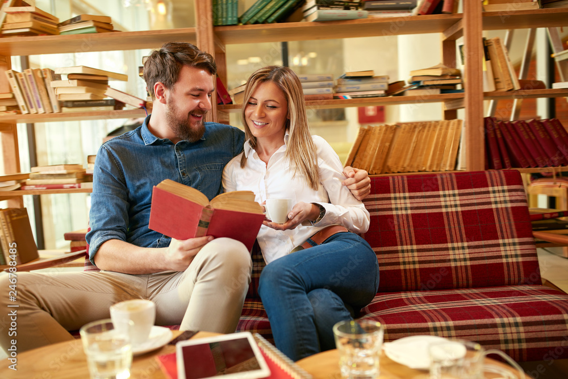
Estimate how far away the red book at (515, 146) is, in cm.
227.3
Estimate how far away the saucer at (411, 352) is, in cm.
84.8
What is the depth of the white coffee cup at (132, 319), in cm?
86.2
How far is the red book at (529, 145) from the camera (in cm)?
227.0
